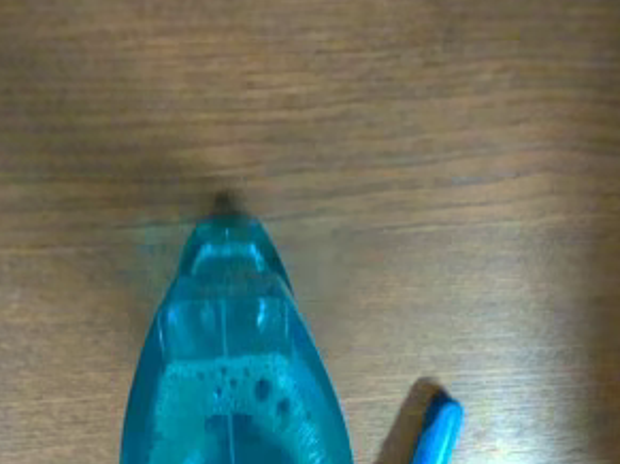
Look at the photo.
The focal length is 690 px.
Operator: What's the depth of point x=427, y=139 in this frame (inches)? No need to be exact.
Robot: Maybe 9 inches.
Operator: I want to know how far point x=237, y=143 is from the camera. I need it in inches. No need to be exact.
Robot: The camera is 9 inches from point x=237, y=143.
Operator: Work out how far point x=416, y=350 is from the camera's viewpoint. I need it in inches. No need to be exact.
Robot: Roughly 10 inches.
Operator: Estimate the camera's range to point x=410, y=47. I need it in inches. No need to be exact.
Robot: 9 inches.
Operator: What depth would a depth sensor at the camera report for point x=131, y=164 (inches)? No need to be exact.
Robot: 9 inches or so.
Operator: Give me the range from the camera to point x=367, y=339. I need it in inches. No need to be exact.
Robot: Maybe 10 inches.
